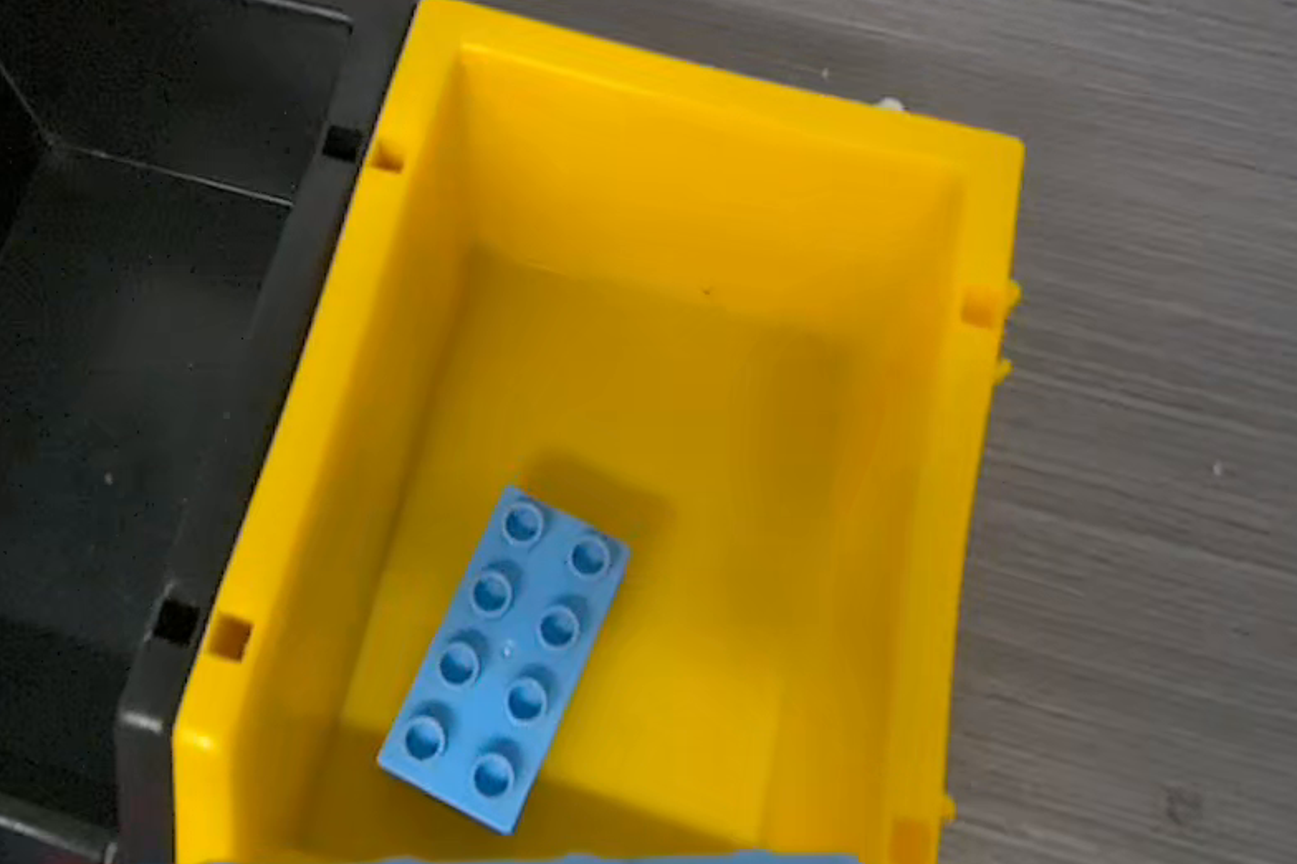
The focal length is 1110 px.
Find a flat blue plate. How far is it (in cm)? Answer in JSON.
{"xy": [507, 656], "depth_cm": 23.9}
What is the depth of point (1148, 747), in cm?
25.4
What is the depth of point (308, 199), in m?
0.209
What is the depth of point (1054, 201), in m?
0.298
